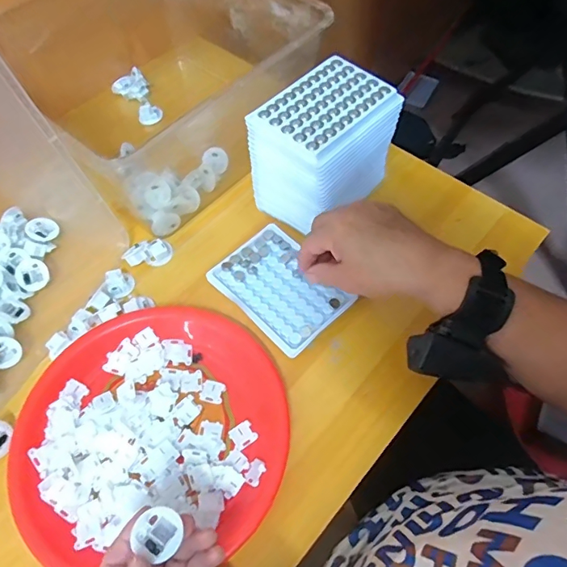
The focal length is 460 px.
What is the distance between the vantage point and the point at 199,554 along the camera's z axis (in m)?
0.31

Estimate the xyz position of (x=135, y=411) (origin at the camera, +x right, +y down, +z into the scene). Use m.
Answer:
(-0.133, 0.114, 0.408)

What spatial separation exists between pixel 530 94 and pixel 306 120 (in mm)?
1123

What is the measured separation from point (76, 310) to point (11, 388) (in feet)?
0.30

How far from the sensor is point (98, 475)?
389mm

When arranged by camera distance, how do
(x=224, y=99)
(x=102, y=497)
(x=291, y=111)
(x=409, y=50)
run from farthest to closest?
(x=409, y=50) > (x=224, y=99) > (x=291, y=111) > (x=102, y=497)

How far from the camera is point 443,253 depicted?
35.9 centimetres

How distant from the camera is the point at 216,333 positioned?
17.45 inches

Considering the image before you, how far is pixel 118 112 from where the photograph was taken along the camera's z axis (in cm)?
64.3

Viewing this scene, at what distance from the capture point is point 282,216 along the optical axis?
1.693 ft

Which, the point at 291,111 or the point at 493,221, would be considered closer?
the point at 291,111

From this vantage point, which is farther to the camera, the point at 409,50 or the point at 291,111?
the point at 409,50

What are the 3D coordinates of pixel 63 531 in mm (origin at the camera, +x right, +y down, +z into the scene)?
(-175, 197, 363)

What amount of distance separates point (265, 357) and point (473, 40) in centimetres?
120.7

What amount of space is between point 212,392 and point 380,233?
8.36 inches

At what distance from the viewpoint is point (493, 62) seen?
128.3cm

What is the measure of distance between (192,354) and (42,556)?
0.636ft

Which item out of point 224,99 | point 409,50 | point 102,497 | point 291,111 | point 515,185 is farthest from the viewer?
point 409,50

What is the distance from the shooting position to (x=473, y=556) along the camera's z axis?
9.12 inches

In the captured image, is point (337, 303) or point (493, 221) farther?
point (493, 221)

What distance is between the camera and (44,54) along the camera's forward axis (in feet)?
1.86

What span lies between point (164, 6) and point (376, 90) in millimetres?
396

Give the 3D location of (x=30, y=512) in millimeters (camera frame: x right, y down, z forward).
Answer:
(-203, 183, 366)
